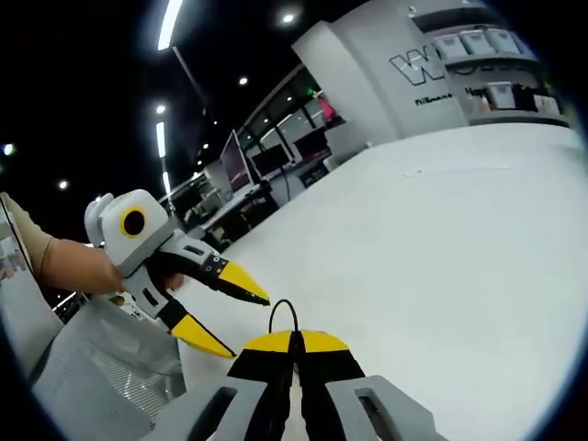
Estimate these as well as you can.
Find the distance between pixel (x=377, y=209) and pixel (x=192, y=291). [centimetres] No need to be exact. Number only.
47
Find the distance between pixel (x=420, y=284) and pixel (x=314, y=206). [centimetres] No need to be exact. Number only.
40
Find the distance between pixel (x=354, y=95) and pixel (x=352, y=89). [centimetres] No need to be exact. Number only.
7
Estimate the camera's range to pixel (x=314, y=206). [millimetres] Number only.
532
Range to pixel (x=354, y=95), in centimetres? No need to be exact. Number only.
180
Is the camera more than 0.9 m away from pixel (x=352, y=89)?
yes
